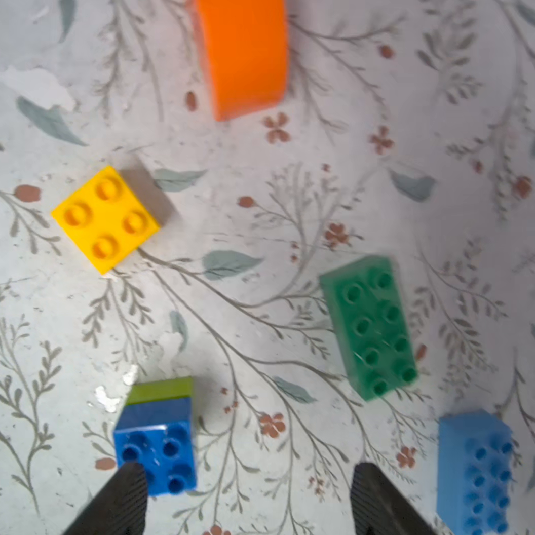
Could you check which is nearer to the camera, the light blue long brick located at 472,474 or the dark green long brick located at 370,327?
the dark green long brick
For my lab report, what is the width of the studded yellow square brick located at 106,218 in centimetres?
3.2 centimetres
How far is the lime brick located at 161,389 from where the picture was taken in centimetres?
17.0 centimetres
